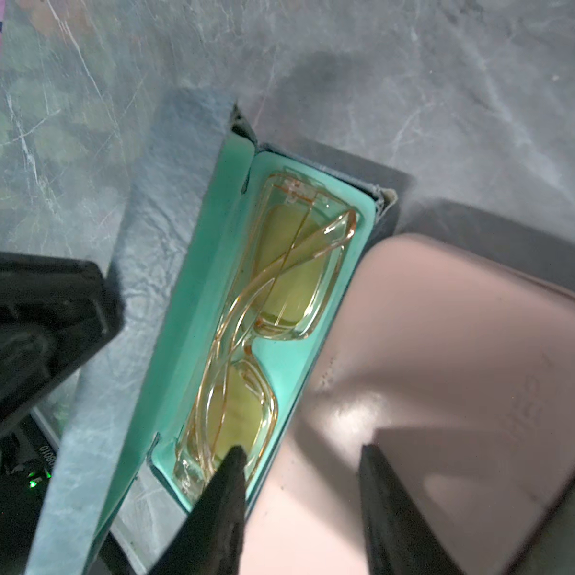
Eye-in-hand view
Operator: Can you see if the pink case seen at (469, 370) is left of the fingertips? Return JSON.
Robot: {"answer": false}
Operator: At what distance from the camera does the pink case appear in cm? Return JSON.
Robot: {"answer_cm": 8.2}
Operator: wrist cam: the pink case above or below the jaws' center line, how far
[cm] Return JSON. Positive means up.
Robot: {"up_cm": 3.2}
